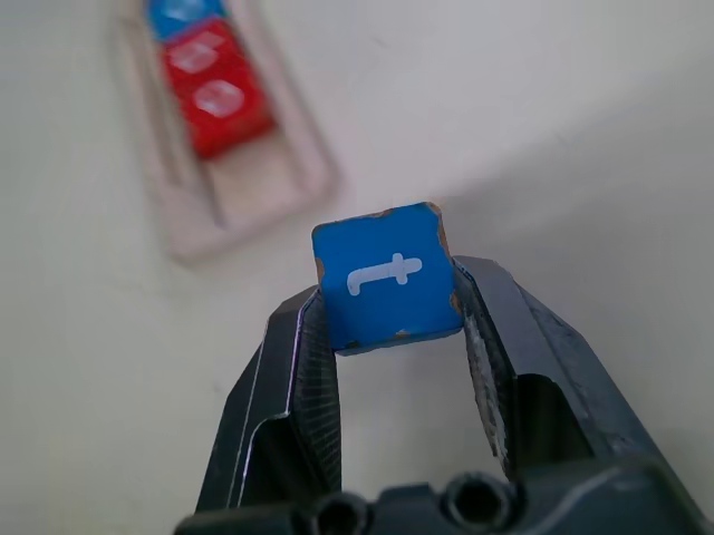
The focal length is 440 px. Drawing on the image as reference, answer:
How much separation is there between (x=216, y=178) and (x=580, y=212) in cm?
11.2

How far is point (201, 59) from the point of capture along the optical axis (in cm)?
14.9

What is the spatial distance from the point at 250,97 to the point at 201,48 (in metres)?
0.027

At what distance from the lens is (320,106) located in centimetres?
14.8

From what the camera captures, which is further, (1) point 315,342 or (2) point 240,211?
(2) point 240,211

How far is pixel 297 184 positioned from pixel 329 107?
0.097 ft

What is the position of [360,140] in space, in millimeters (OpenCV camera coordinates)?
(3, -41, 141)

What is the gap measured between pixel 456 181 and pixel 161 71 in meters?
0.120

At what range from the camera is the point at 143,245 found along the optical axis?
140 millimetres

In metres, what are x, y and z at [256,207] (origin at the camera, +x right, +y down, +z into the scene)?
(-0.030, -0.019, 0.140)

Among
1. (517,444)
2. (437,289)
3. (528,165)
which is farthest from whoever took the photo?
(528,165)

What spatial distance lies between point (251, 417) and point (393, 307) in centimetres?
4.0

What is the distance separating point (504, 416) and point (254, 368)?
39mm

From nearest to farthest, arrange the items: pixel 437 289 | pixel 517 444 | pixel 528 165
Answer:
pixel 517 444, pixel 437 289, pixel 528 165

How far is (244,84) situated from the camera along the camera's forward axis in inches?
5.77

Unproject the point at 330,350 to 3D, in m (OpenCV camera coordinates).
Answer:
(-0.004, 0.018, 0.094)

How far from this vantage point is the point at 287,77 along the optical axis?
15.3 centimetres

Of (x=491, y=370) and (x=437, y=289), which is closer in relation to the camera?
(x=491, y=370)

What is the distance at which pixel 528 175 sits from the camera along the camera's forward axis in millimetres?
129

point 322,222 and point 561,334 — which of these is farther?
point 322,222

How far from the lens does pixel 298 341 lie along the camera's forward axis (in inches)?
2.92

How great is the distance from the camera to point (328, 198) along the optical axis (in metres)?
0.137

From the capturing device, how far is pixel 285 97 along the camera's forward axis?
0.151 metres
